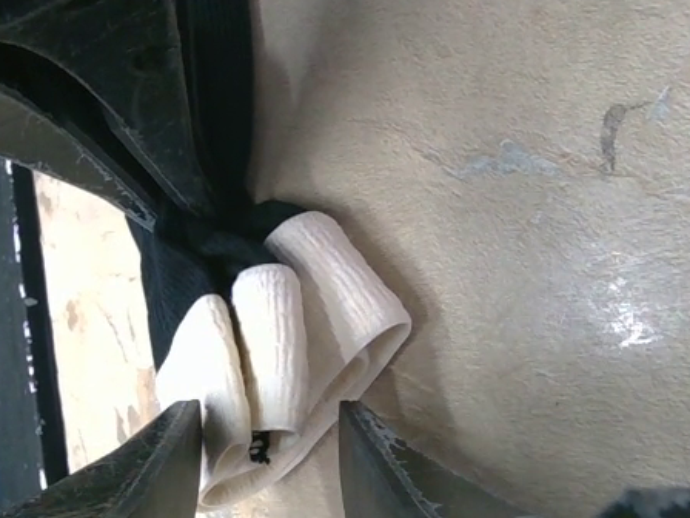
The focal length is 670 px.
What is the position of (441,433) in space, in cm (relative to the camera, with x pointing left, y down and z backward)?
(-2.0, 3.8, -14.7)

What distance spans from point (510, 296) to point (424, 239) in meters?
0.02

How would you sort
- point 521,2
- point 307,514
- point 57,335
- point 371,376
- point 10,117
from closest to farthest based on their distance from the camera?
point 10,117
point 521,2
point 371,376
point 307,514
point 57,335

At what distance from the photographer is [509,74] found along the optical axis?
134mm

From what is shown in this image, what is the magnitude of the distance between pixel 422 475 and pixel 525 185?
62 millimetres

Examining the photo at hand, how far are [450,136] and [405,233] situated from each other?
2.4 cm

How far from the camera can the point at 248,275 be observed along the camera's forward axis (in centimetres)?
14.8

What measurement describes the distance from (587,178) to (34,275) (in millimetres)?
270

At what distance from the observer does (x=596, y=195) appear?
123mm

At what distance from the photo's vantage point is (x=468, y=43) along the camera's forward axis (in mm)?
139

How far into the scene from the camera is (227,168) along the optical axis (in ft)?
0.59

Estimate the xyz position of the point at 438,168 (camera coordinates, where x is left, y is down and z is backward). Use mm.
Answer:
(-19, -19, -146)

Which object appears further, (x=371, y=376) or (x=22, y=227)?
(x=22, y=227)

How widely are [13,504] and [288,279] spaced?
10.20 inches

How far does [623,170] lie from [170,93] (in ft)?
0.26

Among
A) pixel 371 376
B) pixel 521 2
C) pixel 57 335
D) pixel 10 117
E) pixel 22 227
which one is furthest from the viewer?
pixel 22 227

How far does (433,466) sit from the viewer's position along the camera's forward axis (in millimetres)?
100

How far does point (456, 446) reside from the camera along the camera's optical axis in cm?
14.5

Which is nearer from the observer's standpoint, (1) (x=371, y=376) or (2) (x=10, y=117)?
(2) (x=10, y=117)

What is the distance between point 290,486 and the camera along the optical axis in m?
0.18

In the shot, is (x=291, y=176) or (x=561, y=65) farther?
(x=291, y=176)

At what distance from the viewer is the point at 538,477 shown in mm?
132

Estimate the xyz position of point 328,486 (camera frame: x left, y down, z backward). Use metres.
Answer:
(0.005, 0.058, -0.172)
